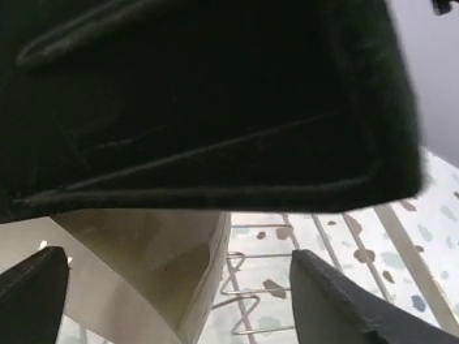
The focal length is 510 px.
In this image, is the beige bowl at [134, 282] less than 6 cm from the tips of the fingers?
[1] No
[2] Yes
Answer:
2
